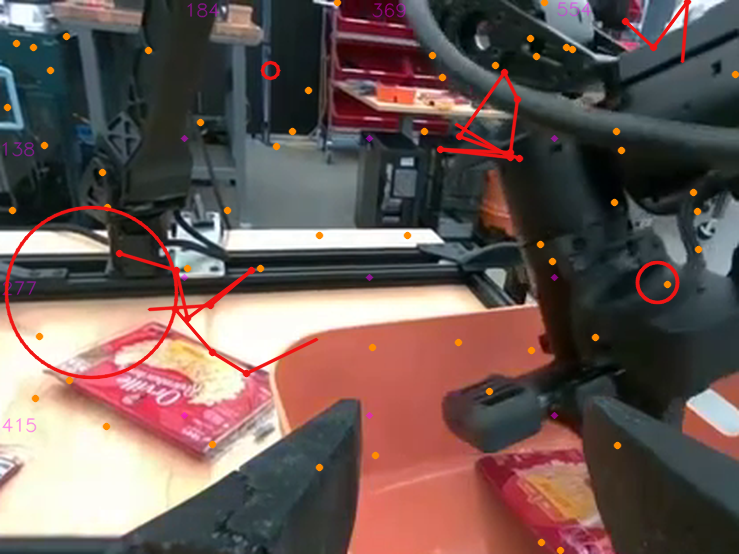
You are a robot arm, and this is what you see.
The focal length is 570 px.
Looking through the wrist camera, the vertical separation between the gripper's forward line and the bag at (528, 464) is 0.174 metres down.
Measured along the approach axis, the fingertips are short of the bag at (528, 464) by 0.238 metres.
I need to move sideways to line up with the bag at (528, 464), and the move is 0.067 metres right.
